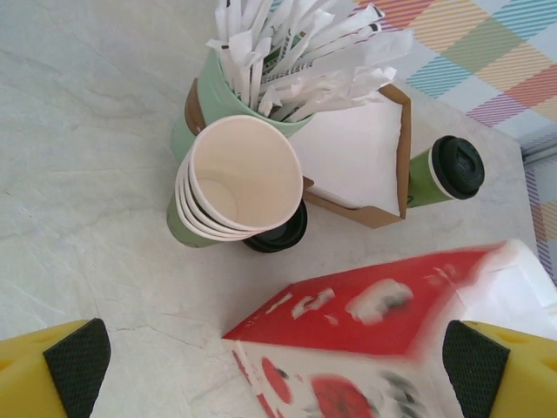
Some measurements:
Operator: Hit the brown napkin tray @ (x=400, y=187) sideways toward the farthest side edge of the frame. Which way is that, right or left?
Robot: Left
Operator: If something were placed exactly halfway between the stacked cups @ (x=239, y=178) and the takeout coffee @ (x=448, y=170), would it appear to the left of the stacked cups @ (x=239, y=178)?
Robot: No
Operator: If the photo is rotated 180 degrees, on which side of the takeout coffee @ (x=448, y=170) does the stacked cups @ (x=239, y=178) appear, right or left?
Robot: Right
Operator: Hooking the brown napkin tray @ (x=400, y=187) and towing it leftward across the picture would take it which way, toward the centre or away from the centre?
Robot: Toward the centre
